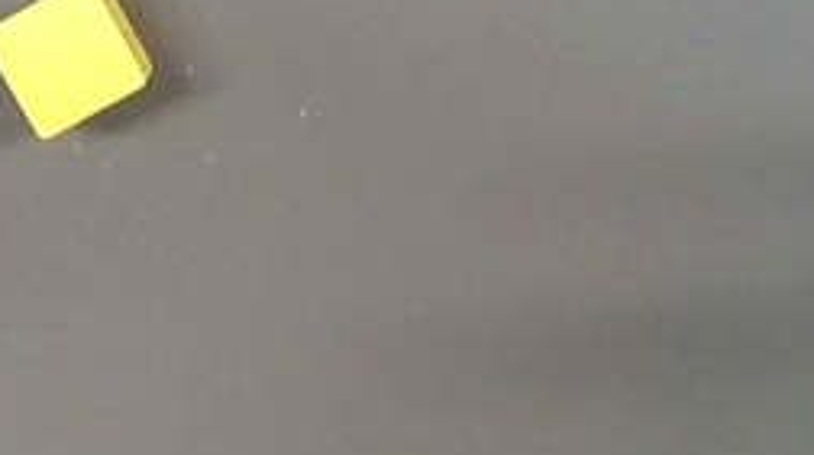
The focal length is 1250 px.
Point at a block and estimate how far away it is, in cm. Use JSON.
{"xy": [69, 53], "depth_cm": 49.8}
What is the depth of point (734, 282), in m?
0.560
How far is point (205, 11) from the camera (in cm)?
53.7
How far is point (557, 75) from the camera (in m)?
0.542
